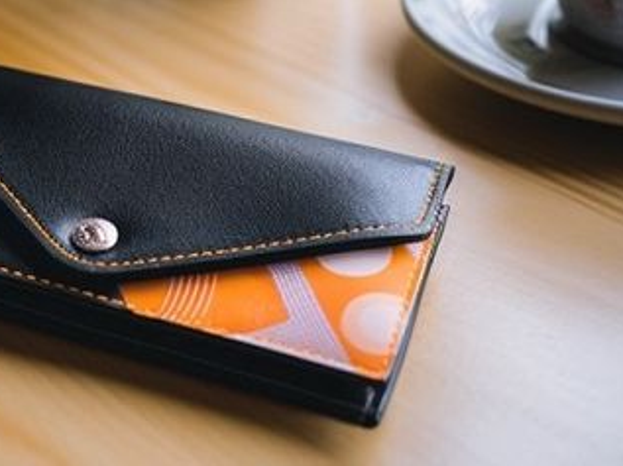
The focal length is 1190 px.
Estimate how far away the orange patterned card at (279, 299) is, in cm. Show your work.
Edges: (123, 303), (435, 250)
Real size: about 10.4 cm
Apparent size = sqrt((435 - 123)^2 + (303 - 250)^2) = 316 px
Depth = focal length * real size / apparent size = 1190 * 10.4 / 316 = 39.2 cm
